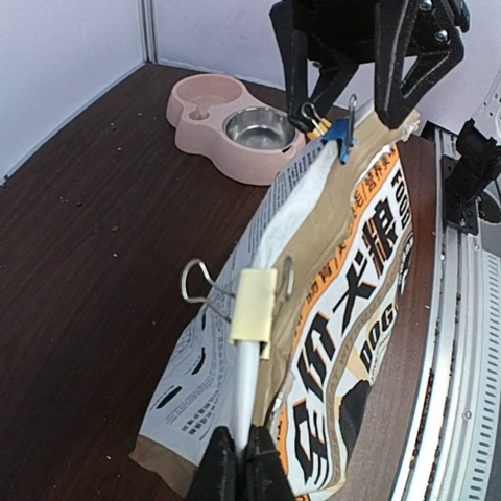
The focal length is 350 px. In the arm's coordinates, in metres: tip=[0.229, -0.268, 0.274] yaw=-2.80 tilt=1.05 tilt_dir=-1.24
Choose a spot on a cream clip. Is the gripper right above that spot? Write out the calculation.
Cream clip: pixel (254, 305)
Going straight down, the gripper lands at: (233, 470)
Error right in the picture ≈ 0.004 m
Error up in the picture ≈ 0.038 m
Picture right, in the arm's axes = (cos(yaw), sin(yaw)) = (cos(-2.80), sin(-2.80)) = (-0.942, -0.335)
Picture up, in the arm's axes = (-sin(yaw), cos(yaw)) = (0.335, -0.942)
Move = error right × picture right + error up × picture up = 0.004 × (-0.942, -0.335) + 0.038 × (0.335, -0.942) = (0.009, -0.037) m
Target = tip + move = (0.229, -0.268) + (0.009, -0.037) = (0.238, -0.305) m
Distance to move = √(0.009² + (-0.037)²) = 0.038 m
Lined up (within 0.02 m)? 0.038 ≥ 0.02, so no
